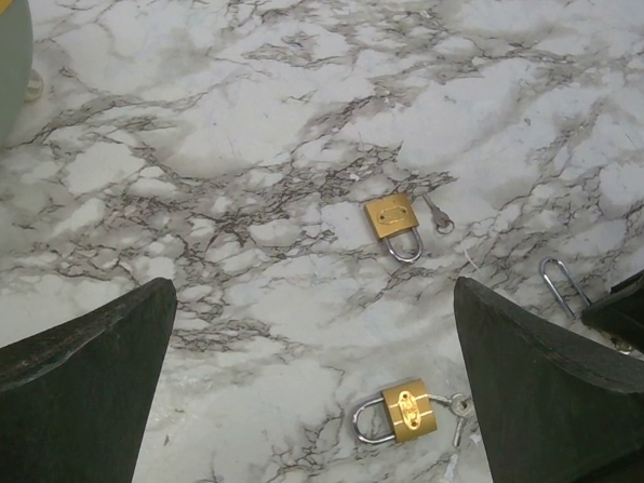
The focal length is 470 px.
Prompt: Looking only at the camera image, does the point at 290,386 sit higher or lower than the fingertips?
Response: Lower.

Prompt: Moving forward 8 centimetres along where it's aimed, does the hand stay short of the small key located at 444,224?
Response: Yes.

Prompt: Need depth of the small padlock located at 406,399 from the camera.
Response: About 33.0 centimetres.

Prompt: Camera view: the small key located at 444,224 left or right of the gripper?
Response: Right.

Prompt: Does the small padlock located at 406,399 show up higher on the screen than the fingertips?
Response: No.

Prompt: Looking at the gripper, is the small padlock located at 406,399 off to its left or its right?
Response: Right.

